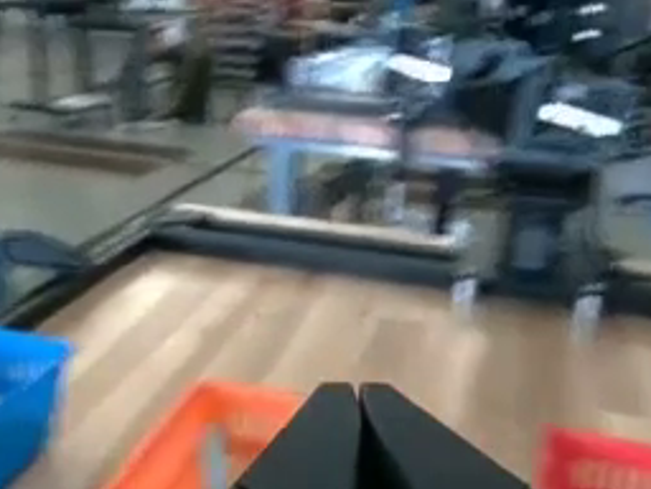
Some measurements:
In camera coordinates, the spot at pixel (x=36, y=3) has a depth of 4.7 m.
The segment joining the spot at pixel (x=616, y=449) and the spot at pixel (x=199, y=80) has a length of 4.5 m.
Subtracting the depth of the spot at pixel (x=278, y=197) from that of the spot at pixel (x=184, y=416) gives -1.5 m.
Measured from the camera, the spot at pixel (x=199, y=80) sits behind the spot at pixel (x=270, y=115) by 2.9 m.
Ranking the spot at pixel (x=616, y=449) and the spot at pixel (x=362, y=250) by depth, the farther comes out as the spot at pixel (x=362, y=250).
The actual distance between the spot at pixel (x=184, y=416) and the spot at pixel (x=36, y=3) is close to 4.8 m.
